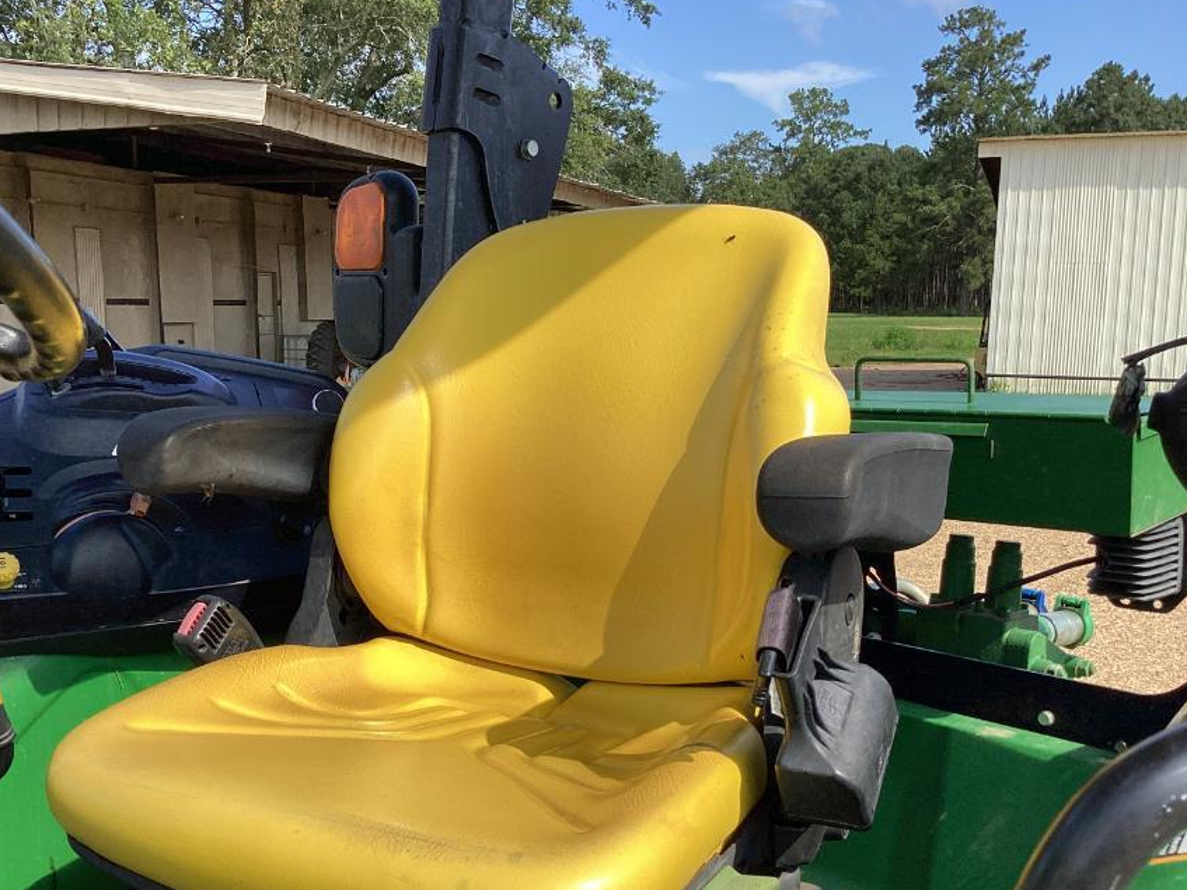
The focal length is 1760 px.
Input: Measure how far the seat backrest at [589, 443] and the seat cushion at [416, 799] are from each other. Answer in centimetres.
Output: 42.0 cm
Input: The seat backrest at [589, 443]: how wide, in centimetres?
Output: 50.4 cm
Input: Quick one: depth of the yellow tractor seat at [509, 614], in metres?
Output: 1.561 m
